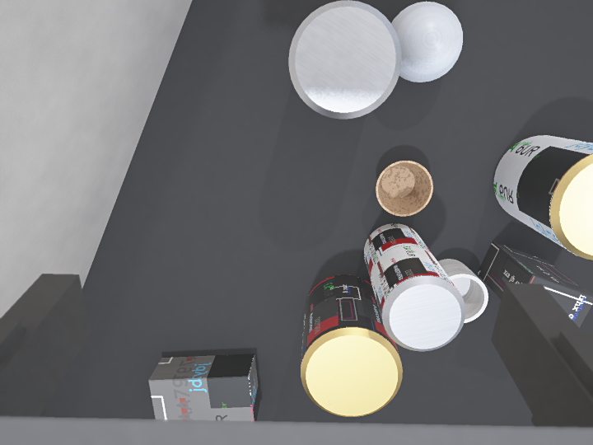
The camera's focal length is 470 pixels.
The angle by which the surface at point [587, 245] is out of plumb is 90 degrees.
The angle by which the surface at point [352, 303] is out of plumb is 0 degrees.
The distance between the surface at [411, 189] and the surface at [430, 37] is 13 cm.
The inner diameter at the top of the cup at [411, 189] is 4 cm.
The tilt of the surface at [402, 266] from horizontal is 90 degrees.
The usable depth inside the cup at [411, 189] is 3 cm.
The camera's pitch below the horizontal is 75 degrees.
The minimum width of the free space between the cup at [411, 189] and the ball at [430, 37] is 6 cm.
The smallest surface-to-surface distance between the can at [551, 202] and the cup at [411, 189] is 6 cm.
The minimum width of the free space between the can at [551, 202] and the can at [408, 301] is 7 cm.
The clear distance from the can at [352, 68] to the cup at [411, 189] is 5 cm.
